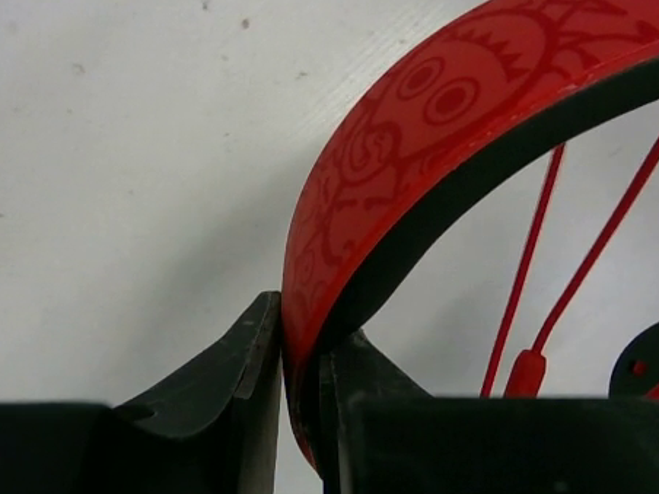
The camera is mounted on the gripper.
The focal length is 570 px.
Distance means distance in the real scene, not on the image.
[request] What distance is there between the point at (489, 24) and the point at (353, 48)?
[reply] 26.1 cm
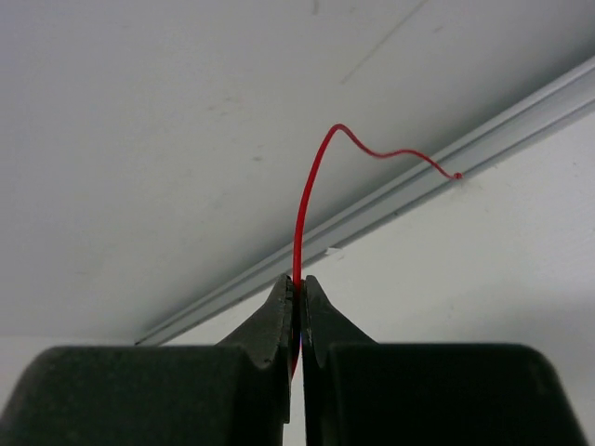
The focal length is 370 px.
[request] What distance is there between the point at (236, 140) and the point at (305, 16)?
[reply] 14.1 cm
